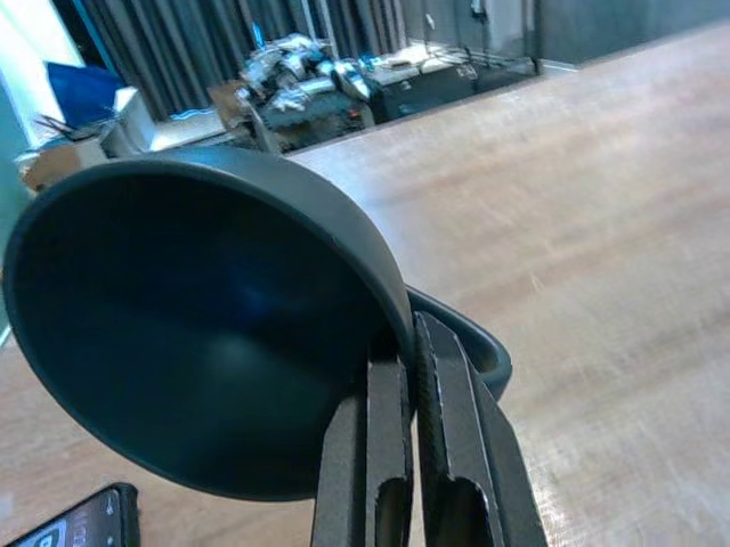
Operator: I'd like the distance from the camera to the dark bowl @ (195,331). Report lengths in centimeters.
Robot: The camera is 13 cm from the dark bowl @ (195,331).
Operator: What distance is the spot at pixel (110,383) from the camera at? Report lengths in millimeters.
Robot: 107 mm or so.
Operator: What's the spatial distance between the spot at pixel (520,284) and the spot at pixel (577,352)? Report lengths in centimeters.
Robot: roughly 6 cm
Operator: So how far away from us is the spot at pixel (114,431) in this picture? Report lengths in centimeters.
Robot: Approximately 10 cm.
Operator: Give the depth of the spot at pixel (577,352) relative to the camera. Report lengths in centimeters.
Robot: The spot at pixel (577,352) sits about 23 cm away.
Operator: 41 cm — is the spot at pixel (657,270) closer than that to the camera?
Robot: Yes.
